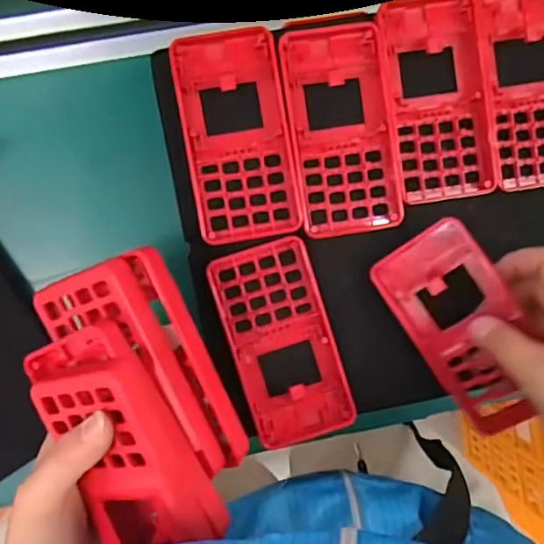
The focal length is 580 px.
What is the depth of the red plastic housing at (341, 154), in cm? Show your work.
Edge pixels: (325, 27), (356, 234)
True size: about 12.7 cm
Size in the image = sqrt((356 - 325)^2 + (234 - 27)^2) = 209 px
Distance = focal length * true size / size in the image = 580 * 12.7 / 209 = 35.2 cm
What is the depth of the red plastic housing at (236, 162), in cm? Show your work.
Edge pixels: (219, 32), (253, 239)
True size: about 12.7 cm
Size in the image = sqrt((253 - 219)^2 + (239 - 32)^2) = 210 px
Distance = focal length * true size / size in the image = 580 * 12.7 / 210 = 35.1 cm
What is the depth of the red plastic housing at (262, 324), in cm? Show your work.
Edge pixels: (251, 247), (311, 438)
True size: about 12.5 cm
Size in the image = sqrt((311 - 251)^2 + (438 - 247)^2) = 200 px
Distance = focal length * true size / size in the image = 580 * 12.5 / 200 = 36.2 cm
